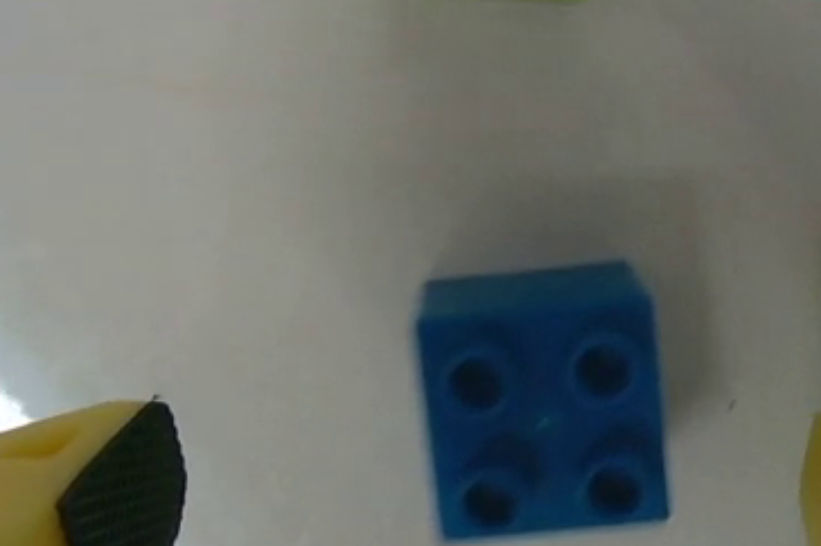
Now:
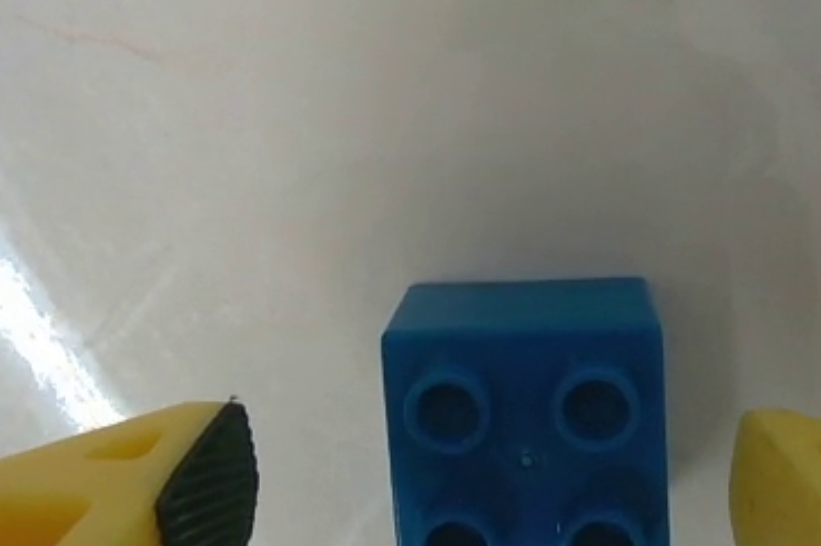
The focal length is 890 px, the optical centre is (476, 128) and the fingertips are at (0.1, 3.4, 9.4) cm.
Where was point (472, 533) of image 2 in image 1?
[502, 487]
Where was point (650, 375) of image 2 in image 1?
[645, 339]
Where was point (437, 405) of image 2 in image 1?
[468, 379]
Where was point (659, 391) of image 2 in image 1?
[653, 351]
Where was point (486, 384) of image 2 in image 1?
[508, 358]
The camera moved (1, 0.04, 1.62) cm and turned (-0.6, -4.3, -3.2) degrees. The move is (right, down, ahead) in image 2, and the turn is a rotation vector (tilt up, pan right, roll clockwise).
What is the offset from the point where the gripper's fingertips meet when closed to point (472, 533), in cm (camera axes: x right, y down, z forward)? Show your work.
Same point in image 1: (502, 487)
Lens distortion: small
Corrected for the turn = (502, 487) rotated by (0.6, 4.3, 3.2) degrees = (549, 480)
Shift in x = 549 - 472 = 77 px
Pixels from centre = 549 - 476 = 73 px
Depth = (focal length × move right - pixels from centre × move ahead) / shift = (890 × 1 - 73 × 1.62) / 77 = (890 - 118.26) / 77 = 771.74 / 77 = 10.0 cm
Right of the camera = (x - centre x) × depth / focal length = (472 - 476) × 10.0 / 890 = 0.0 cm
Down from the camera = (y - centre y) × depth / focal length = (533 - 128) × 10.0 / 890 = 4.6 cm
From the fingertips = (right, down, depth) - fingertips = (0.0, 4.6, 10.0) - (0.1, 3.4, 9.4) = (-0.1, 1.2, 0.6) cm
Between the fingers? maybe
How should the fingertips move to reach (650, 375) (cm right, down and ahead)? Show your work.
Same point in image 1: (645, 339)
Lens distortion: small
Corrected for the turn = (645, 339) rotated by (0.6, 4.3, 3.2) degrees = (703, 344)
Shift in x = 703 - 650 = 53 px
Pixels from centre = 703 - 476 = 227 px
Depth = (focal length × move right - pixels from centre × move ahead) / shift = (890 × 1 - 227 × 1.62) / 53 = (890 - 367.74) / 53 = 522.26 / 53 = 9.9 cm
Right of the camera = (x - centre x) × depth / focal length = (650 - 476) × 9.9 / 890 = 1.9 cm
Down from the camera = (y - centre y) × depth / focal length = (375 - 128) × 9.9 / 890 = 2.7 cm
From the fingertips = (right, down, depth) - fingertips = (1.9, 2.7, 9.9) - (0.1, 3.4, 9.4) = (1.8, -0.7, 0.5) cm
Between the fingers? maybe
